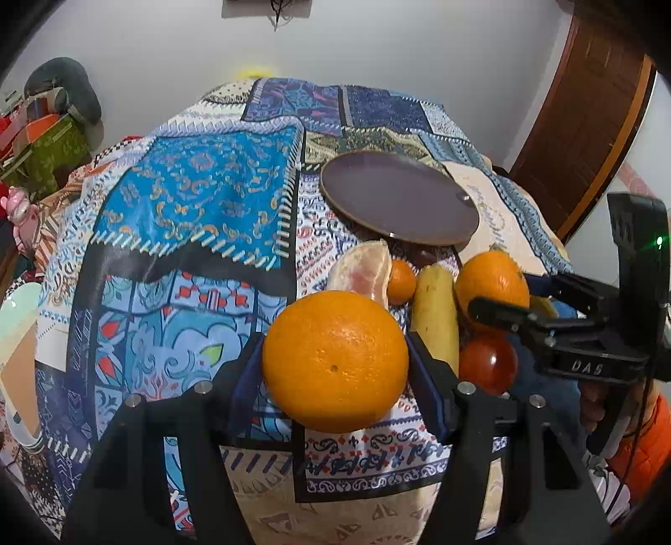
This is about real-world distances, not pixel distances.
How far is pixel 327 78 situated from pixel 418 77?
544mm

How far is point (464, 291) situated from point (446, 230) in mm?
108

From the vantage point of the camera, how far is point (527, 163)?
1595 mm

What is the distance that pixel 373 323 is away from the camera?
100mm

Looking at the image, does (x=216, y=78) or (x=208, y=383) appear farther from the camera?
(x=216, y=78)

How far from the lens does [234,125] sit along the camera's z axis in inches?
13.85

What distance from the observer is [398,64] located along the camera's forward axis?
1054mm

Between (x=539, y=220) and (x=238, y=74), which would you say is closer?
(x=539, y=220)

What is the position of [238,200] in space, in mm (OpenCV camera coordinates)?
(-102, -73, 249)

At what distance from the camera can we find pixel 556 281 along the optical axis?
6.27 inches

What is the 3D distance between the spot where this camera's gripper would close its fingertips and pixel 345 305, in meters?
0.034

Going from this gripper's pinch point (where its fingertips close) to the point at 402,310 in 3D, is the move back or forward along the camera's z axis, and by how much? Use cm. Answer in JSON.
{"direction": "forward", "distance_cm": 7.5}

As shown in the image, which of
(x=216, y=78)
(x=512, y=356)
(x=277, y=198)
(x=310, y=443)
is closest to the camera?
(x=310, y=443)

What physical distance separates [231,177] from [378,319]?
23.2cm

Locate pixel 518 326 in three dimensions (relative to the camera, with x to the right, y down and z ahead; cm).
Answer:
(10.9, 3.4, 12.5)

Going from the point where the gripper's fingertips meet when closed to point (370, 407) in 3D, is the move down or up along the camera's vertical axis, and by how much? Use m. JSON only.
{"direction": "down", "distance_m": 0.018}

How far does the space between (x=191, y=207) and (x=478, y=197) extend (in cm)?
38.5

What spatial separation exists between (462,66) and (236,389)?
183.5 cm

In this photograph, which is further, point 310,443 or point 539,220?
point 539,220

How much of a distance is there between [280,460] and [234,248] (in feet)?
0.553

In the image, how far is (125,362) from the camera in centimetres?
14.7

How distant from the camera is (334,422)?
0.088 m

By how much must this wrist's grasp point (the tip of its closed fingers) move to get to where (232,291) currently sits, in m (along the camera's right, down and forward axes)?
(-0.076, -0.019, 0.048)

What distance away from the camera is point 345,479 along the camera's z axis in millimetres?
116

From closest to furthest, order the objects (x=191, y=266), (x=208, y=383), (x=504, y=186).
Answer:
(x=208, y=383) < (x=191, y=266) < (x=504, y=186)

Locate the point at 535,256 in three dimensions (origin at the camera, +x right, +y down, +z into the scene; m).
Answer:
(0.291, -0.020, 0.295)

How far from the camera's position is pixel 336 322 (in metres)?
0.097
